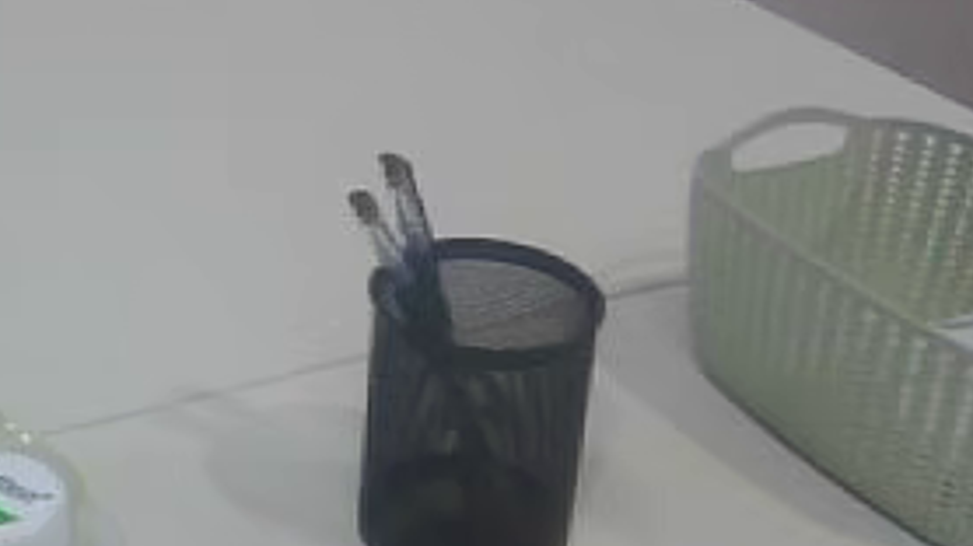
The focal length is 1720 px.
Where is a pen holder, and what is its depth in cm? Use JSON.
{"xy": [474, 432], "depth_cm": 59.3}
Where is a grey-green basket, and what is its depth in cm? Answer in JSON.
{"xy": [848, 334], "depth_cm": 66.0}
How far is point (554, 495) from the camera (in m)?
0.616
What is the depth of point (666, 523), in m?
0.672
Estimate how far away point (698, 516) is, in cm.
67.5
